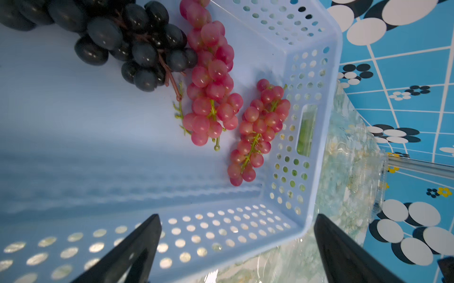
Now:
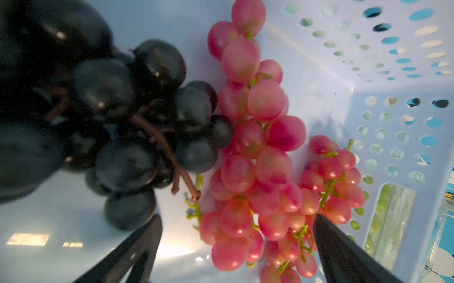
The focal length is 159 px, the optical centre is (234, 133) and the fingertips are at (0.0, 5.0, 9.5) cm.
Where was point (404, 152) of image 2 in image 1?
[312, 83]
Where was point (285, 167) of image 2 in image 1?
[224, 68]
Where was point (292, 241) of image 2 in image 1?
[246, 142]
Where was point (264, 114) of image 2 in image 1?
[209, 41]
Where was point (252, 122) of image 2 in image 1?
[206, 51]
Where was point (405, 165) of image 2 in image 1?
[312, 91]
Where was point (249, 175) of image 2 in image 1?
[205, 75]
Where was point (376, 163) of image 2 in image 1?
[299, 95]
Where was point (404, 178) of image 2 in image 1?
[312, 99]
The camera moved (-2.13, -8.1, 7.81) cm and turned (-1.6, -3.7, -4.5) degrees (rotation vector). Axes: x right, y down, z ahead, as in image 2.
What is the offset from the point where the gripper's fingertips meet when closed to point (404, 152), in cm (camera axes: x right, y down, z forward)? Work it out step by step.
In image 1: (312, 83)
Lens distortion: small
With the camera's turn undone = (312, 83) rotated by (1.6, 3.7, 4.5) degrees = (330, 83)
Shift in x = 330 - 404 = -74 px
Pixels from centre = 330 - 234 = 96 px
Depth = (focal length * move right - pixels from centre * move ahead) / shift = (159 * (-2.13) - 96 * 7.81) / (-74) = (-338.67 - 749.76) / (-74) = -1088.43 / (-74) = 14.7 cm
Right of the camera = (x - centre x) * depth / focal length = (404 - 234) * 14.7 / 159 = 15.7 cm
Down from the camera = (y - centre y) * depth / focal length = (152 - 133) * 14.7 / 159 = 1.8 cm
From the fingertips = (right, down, depth) - fingertips = (15.7, 1.8, 14.7) - (0.0, 5.0, 9.5) = (15.7, -3.2, 5.2) cm
Between the fingers? no
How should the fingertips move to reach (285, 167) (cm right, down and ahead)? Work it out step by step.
In image 1: (224, 68)
Lens distortion: small, but non-square pixels can throw off triangulation
Depth: about 7.8 cm
Right of the camera = (x - centre x) * depth / focal length = (285 - 234) * 7.8 / 159 = 2.5 cm
Down from the camera = (y - centre y) * depth / focal length = (167 - 133) * 7.8 / 159 = 1.7 cm
From the fingertips = (right, down, depth) - fingertips = (2.5, 1.7, 7.8) - (0.0, 5.0, 9.5) = (2.5, -3.3, -1.7) cm
Between the fingers? no
